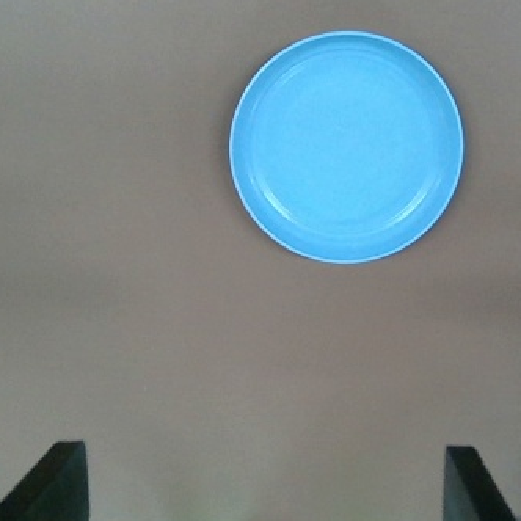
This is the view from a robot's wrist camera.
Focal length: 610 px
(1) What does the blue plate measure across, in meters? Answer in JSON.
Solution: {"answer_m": 0.196}
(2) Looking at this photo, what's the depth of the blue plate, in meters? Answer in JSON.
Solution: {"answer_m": 0.523}
